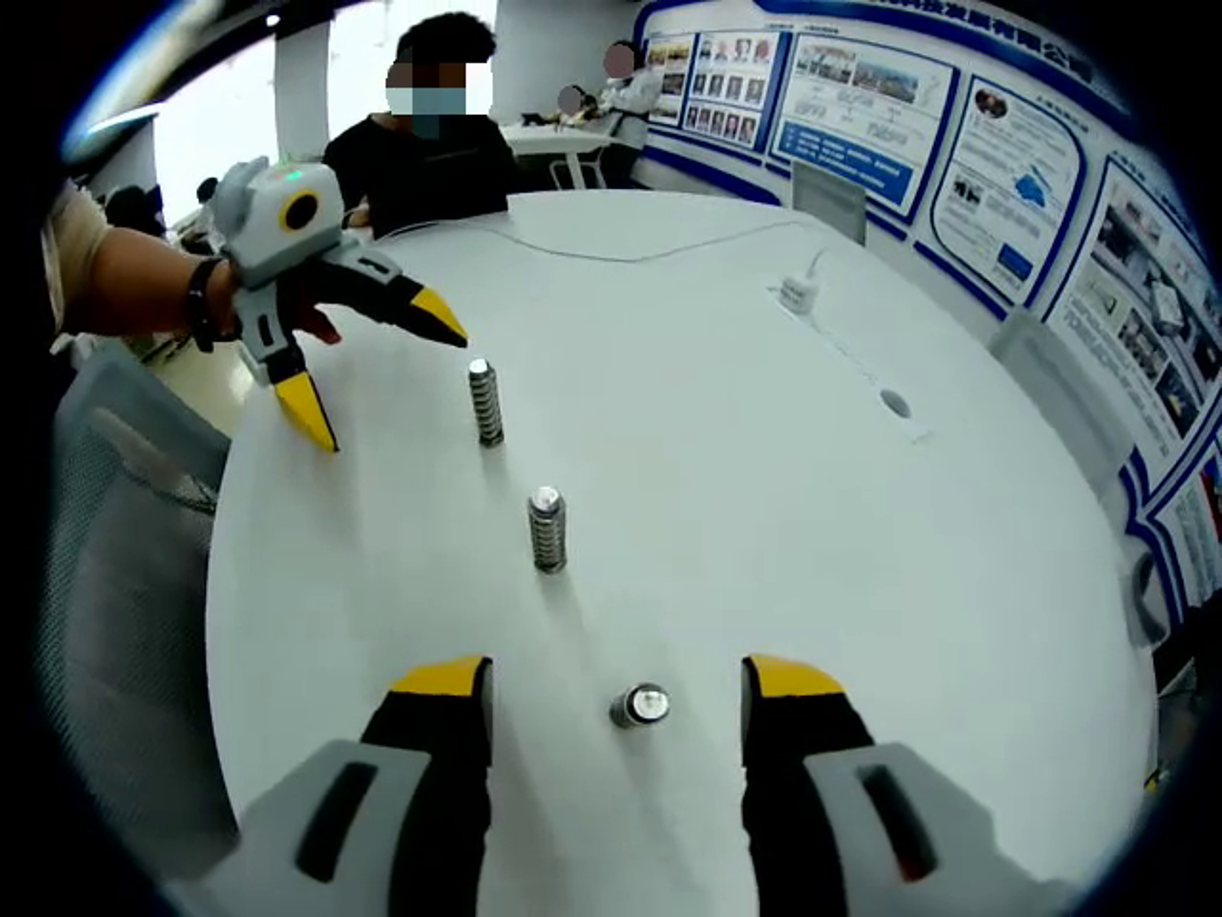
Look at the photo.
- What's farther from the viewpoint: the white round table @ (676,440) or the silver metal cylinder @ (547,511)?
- The white round table sits farther back.
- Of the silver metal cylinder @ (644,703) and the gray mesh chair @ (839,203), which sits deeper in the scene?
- The gray mesh chair is more distant.
